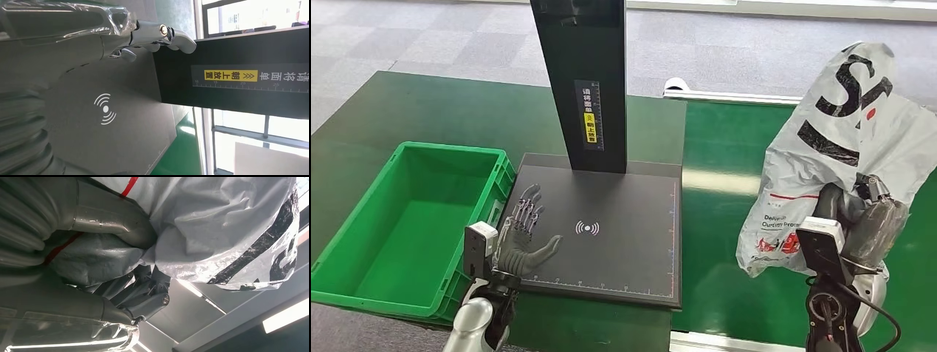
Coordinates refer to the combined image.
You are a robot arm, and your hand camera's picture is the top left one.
Query: i need the depth for point (297, 32)
Reply in plain English.
Result: Around 8.6 in.
Query: What's the distance to point (240, 38) from the camera position? Reply in plain English.
Result: I'd estimate 10.3 in.
Query: Which is closer: point (46, 112), point (284, 36)? Reply in plain English.
Result: Point (46, 112) is closer.
